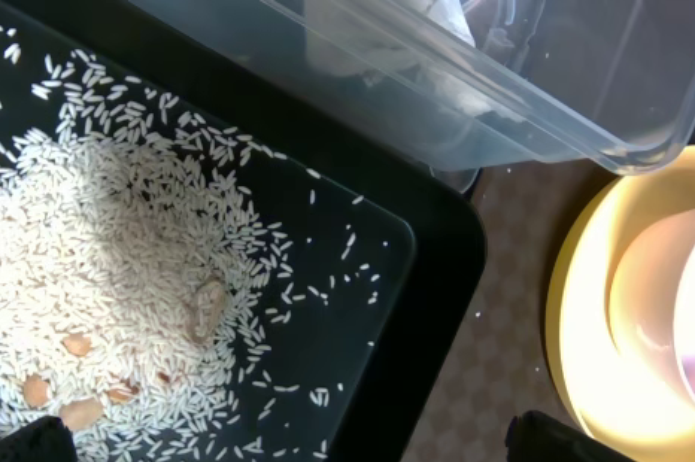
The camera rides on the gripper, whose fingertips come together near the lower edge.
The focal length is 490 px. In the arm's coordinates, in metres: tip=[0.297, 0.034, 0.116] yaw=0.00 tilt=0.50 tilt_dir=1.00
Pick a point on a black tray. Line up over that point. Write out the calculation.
Black tray: at (115, 30)
Where the gripper would land: (205, 335)
Offset right in the image ≈ -0.037 m
Offset up in the image ≈ 0.120 m
Image right, in the arm's axes = (cos(yaw), sin(yaw)) = (cos(0.00), sin(0.00)) = (1.000, 0.000)
Image up, in the arm's axes = (-sin(yaw), cos(yaw)) = (0.000, 1.000)
Move = offset right · image right + offset up · image up = -0.037 · (1.000, 0.000) + 0.120 · (0.000, 1.000) = (-0.037, 0.120) m
Target = tip + move = (0.297, 0.034) + (-0.037, 0.120) = (0.260, 0.154) m
Length of the move = √((-0.037)² + 0.120²) = 0.126 m
Lined up before moving (within 0.02 m)? 0.126 ≥ 0.02, so no
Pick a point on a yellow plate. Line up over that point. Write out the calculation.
Yellow plate: at (630, 412)
Where the gripper would land: (205, 335)
Offset right in the image ≈ 0.243 m
Offset up in the image ≈ -0.053 m
Image right, in the arm's axes = (cos(yaw), sin(yaw)) = (cos(0.00), sin(0.00)) = (1.000, 0.000)
Image up, in the arm's axes = (-sin(yaw), cos(yaw)) = (0.000, 1.000)
Move = offset right · image right + offset up · image up = 0.243 · (1.000, 0.000) + (-0.053) · (0.000, 1.000) = (0.243, -0.053) m
Target = tip + move = (0.297, 0.034) + (0.243, -0.053) = (0.540, -0.019) m
Length of the move = √(0.243² + (-0.053)²) = 0.249 m
Lined up before moving (within 0.02 m)? 0.249 ≥ 0.02, so no
